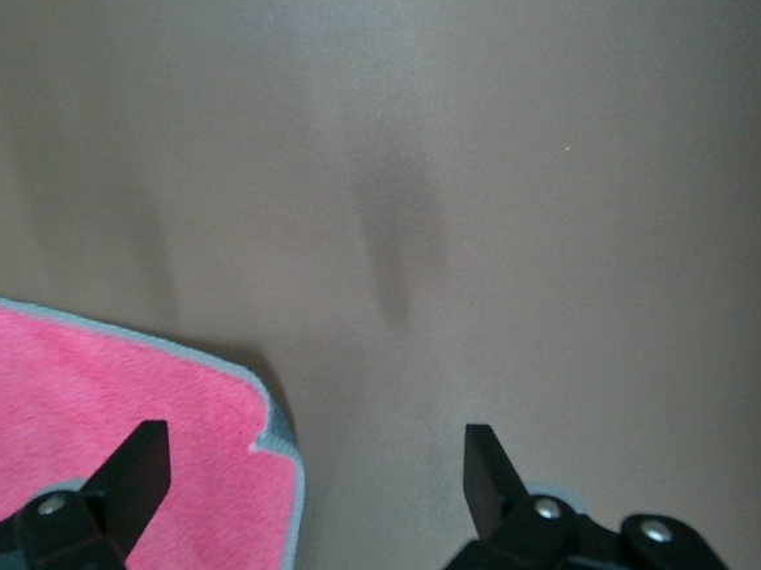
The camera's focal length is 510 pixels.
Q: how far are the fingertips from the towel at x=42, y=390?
4.9 inches
